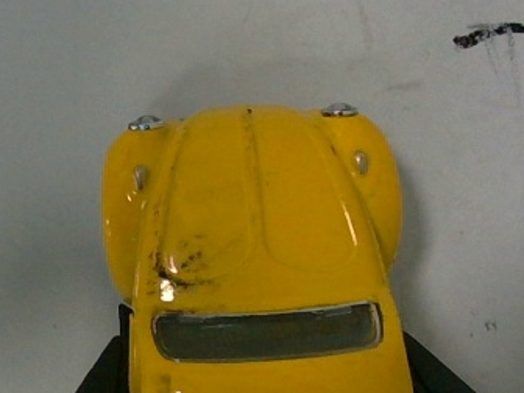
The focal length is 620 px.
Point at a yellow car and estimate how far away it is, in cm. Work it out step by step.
Location: (253, 215)
Endpoints: (130, 360), (401, 336)
Span in the image = √((401 − 130)² + (360 − 336)²) = 272 px
Actual span ≈ 3.6 cm
Depth = focal length × actual span / span in the image = 620 × 3.6 / 272 = 8.2 cm
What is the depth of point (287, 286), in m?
0.084
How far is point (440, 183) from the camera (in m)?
0.122
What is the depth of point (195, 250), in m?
0.086
